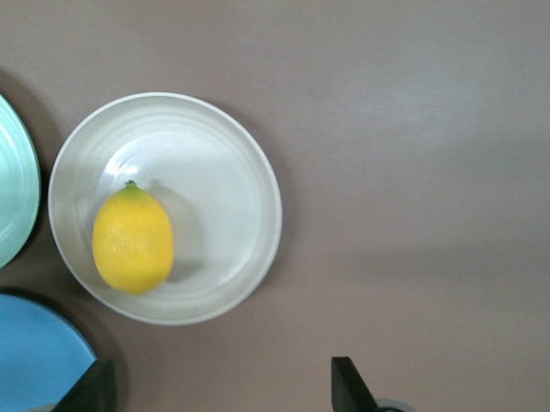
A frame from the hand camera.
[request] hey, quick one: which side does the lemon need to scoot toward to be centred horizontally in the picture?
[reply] right
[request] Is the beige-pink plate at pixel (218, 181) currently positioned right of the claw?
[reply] no
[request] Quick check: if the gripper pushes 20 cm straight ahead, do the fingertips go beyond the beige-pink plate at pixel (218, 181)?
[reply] yes
